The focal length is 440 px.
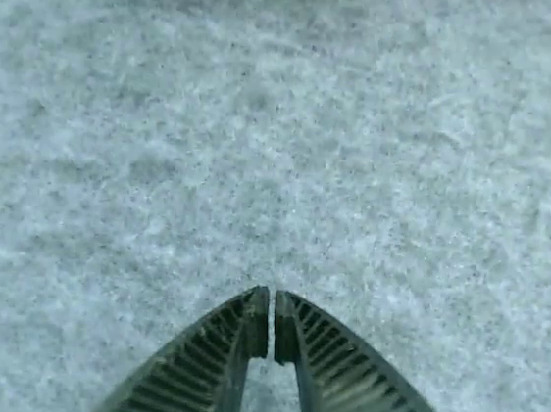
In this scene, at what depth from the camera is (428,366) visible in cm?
13.3

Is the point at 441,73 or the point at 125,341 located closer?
the point at 125,341

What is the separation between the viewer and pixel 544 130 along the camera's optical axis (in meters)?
0.151

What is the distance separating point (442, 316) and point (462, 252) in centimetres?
2.2

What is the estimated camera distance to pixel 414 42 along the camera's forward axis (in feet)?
0.533

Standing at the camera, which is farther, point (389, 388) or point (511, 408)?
point (511, 408)

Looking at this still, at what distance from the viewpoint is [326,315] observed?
0.361 ft

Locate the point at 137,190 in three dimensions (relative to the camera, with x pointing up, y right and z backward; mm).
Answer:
(5, -46, -151)

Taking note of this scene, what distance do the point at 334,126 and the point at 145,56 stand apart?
73mm

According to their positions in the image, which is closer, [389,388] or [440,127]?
[389,388]

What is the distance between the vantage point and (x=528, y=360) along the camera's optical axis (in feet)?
0.434

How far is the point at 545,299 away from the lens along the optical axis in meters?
0.137

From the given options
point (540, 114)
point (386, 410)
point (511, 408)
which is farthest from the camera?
point (540, 114)

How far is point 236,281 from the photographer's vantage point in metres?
0.142

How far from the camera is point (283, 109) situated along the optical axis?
0.517 ft

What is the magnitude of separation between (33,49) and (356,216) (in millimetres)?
131

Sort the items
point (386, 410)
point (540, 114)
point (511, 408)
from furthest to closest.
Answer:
1. point (540, 114)
2. point (511, 408)
3. point (386, 410)

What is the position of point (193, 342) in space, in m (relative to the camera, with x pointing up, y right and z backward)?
(-0.031, -0.019, -0.102)

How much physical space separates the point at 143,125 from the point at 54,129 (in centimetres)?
3.0

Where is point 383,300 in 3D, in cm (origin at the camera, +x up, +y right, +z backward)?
(-3.0, 3.4, -13.8)

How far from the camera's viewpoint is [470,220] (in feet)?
0.473

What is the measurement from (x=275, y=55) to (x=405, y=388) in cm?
12.3

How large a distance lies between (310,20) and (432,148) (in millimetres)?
67
